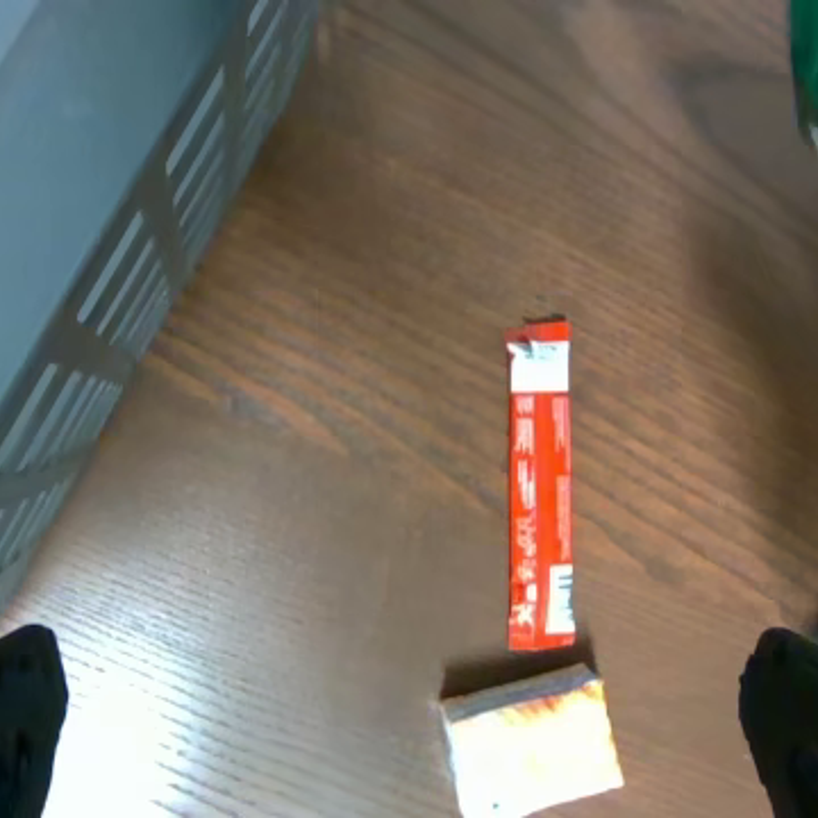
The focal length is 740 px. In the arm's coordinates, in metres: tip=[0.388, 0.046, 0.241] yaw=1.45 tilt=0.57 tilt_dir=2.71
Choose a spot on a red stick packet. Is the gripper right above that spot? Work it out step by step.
Red stick packet: at (539, 430)
Going straight down, the gripper lands at: (287, 525)
Error right in the image ≈ 0.118 m
Error up in the image ≈ 0.046 m
Image right, in the arm's axes = (cos(yaw), sin(yaw)) = (cos(1.45), sin(1.45)) = (0.121, 0.993)
Image up, in the arm's axes = (-sin(yaw), cos(yaw)) = (-0.993, 0.121)
Move = error right · image right + error up · image up = 0.118 · (0.121, 0.993) + 0.046 · (-0.993, 0.121) = (-0.031, 0.123) m
Target = tip + move = (0.388, 0.046) + (-0.031, 0.123) = (0.357, 0.169) m
Length of the move = √((-0.031)² + 0.123²) = 0.127 m
Lined up (within 0.02 m)? 0.127 ≥ 0.02, so no
